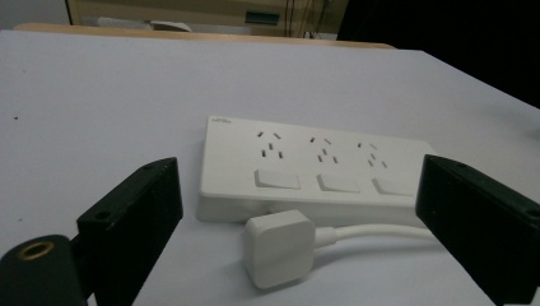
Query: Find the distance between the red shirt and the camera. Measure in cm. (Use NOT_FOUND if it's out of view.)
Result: NOT_FOUND
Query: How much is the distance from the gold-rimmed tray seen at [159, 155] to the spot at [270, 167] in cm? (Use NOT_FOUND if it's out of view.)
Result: NOT_FOUND
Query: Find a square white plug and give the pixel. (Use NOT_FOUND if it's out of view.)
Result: [278, 247]
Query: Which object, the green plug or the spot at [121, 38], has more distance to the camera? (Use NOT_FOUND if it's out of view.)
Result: NOT_FOUND
